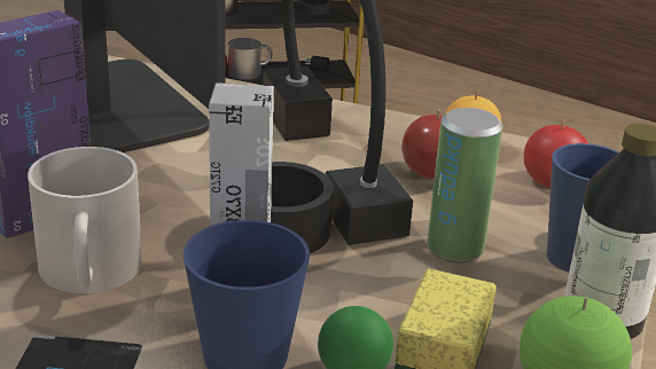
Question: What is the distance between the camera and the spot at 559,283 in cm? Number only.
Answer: 87.5

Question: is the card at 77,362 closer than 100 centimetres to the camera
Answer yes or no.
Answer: yes

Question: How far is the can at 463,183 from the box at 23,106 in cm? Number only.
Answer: 38.3

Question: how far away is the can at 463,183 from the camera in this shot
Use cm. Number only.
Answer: 85.2

